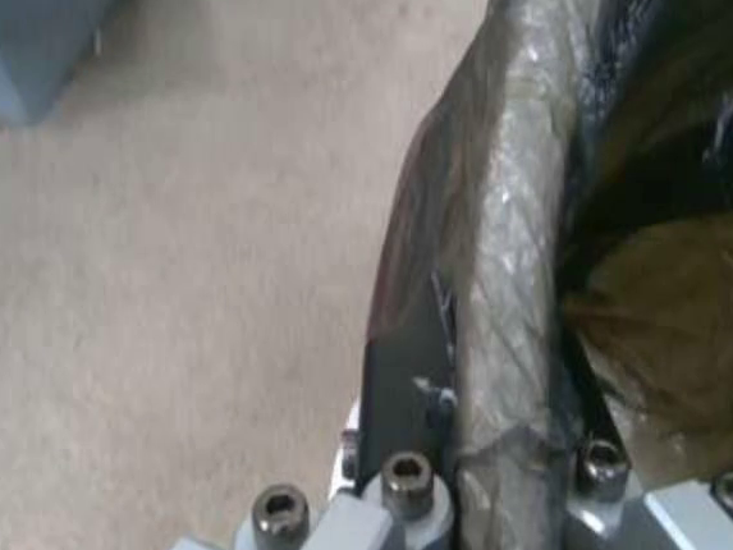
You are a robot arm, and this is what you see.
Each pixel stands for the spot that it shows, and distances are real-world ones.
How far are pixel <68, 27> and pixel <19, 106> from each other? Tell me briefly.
Around 6.9cm, point to point.
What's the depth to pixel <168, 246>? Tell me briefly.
It's roughly 52.3cm from the lens.
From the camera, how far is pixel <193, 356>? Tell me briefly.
Approximately 47.8cm.
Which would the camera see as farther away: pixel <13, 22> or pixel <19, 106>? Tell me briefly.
That's pixel <19, 106>.
